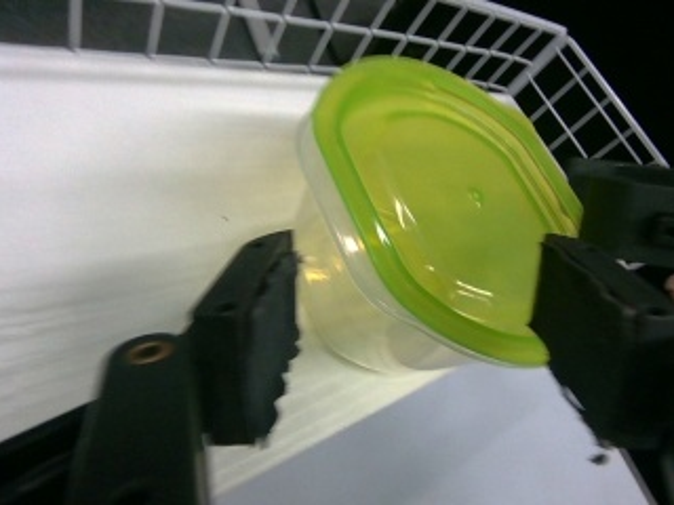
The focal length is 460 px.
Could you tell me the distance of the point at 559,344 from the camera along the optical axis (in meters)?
0.096

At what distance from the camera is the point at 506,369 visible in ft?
1.541

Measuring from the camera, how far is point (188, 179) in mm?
400

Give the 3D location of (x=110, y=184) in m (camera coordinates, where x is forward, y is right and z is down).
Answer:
(0.369, -0.174, -0.053)

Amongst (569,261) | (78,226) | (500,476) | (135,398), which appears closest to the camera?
(135,398)

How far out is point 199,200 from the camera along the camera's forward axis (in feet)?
1.290

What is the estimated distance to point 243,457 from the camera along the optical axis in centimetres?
31.6

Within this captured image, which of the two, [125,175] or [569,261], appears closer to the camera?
[569,261]

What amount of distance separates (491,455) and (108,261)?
359 mm

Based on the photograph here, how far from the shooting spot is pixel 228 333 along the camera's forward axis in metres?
0.075

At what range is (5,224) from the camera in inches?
12.67

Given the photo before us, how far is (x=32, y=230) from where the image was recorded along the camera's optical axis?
1.072 ft

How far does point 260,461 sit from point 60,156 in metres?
0.269

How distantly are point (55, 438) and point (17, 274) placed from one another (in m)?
0.286

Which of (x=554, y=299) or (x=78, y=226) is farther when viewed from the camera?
(x=78, y=226)

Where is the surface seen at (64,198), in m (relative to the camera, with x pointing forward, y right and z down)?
(0.349, -0.197, -0.039)

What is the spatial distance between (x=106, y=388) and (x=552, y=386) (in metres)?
0.519
